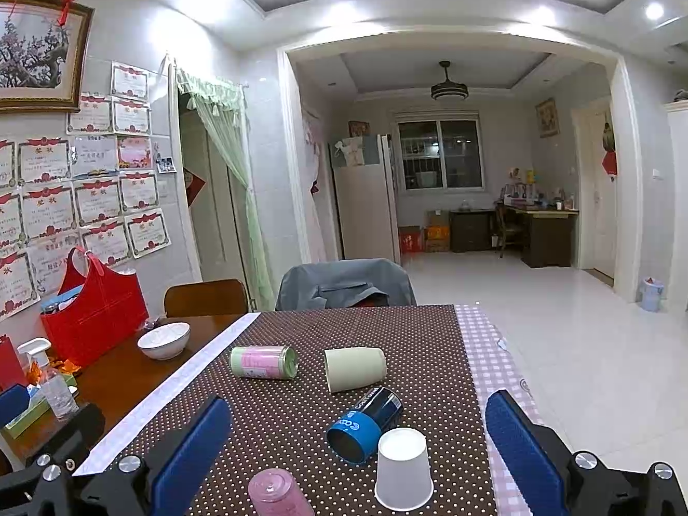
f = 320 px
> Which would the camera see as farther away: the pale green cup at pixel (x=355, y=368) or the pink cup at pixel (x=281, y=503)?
The pale green cup is the farther one.
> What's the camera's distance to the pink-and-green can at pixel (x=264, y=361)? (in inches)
Maybe 23.8 inches.
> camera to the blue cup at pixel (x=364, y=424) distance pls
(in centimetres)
That's 39.7 centimetres.
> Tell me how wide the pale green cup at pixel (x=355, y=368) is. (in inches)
2.9 inches
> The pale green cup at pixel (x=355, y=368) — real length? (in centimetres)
Somewhere around 10.9 centimetres.
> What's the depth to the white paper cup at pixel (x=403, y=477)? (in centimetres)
The depth is 30.9 centimetres.
